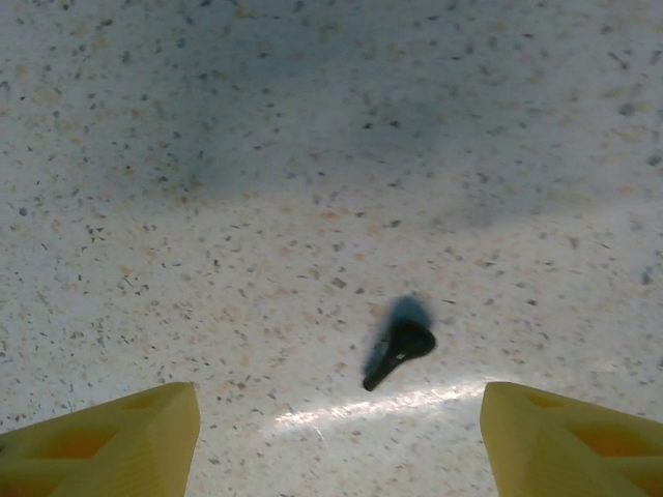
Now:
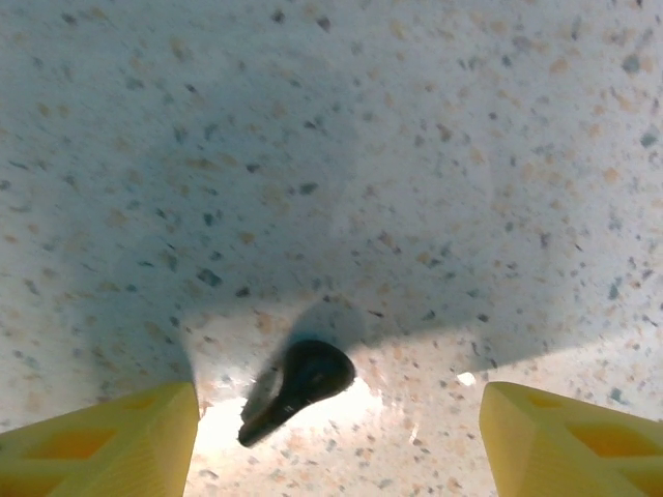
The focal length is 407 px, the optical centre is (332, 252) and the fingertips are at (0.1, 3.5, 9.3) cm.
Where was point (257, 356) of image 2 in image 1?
[371, 332]
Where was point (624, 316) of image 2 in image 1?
[659, 297]
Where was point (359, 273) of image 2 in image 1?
[435, 275]
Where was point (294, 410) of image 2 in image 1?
[397, 365]
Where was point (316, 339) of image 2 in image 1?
[410, 320]
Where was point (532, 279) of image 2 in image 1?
[569, 272]
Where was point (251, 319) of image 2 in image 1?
[366, 308]
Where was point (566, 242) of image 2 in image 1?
[593, 243]
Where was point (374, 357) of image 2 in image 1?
[451, 332]
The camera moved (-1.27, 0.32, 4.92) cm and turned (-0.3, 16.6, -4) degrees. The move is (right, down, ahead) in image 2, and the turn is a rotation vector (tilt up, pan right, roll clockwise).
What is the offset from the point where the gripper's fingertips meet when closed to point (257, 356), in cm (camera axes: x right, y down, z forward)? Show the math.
In image 1: (371, 332)
Lens distortion: small
Without the rotation = (371, 332) rotated by (0.3, -16.6, 4) degrees = (246, 329)
Parallax in y = 329 - 356 = -27 px
Pixels from centre = 329 - 252 = 77 px
Depth = (focal length · move down - pixels from centre · move ahead) / parallax = (407 · 0.32 - 77 · 4.92) / (-27) = (130.24 - 378.84) / (-27) = -248.6 / (-27) = 9.2 cm
Right of the camera = (x - centre x) · depth / focal length = (257 - 332) · 9.2 / 407 = -1.7 cm
Down from the camera = (y - centre y) · depth / focal length = (356 - 252) · 9.2 / 407 = 2.4 cm
From the fingertips = (right, down, depth) - fingertips = (-1.7, 2.4, 9.2) - (0.1, 3.5, 9.3) = (-1.8, -1.1, -0.1) cm
If I closed now, would that point be between the fingertips? maybe
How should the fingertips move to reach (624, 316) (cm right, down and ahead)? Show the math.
In image 1: (659, 297)
Lens distortion: small
Without the rotation = (659, 297) rotated by (0.3, -16.6, 4) degrees = (495, 303)
Parallax in x = 495 - 624 = -129 px
Pixels from centre = 495 - 332 = 163 px
Depth = (focal length · move right - pixels from centre · move ahead) / parallax = (407 · (-1.27) - 163 · 4.92) / (-129) = (-516.89 - 801.96) / (-129) = -1318.85 / (-129) = 10.2 cm
Right of the camera = (x - centre x) · depth / focal length = (624 - 332) · 10.2 / 407 = 7.3 cm
Down from the camera = (y - centre y) · depth / focal length = (316 - 252) · 10.2 / 407 = 1.6 cm
From the fingertips = (right, down, depth) - fingertips = (7.3, 1.6, 10.2) - (0.1, 3.5, 9.3) = (7.2, -1.9, 0.9) cm
If I closed now, would that point be between the fingertips? no
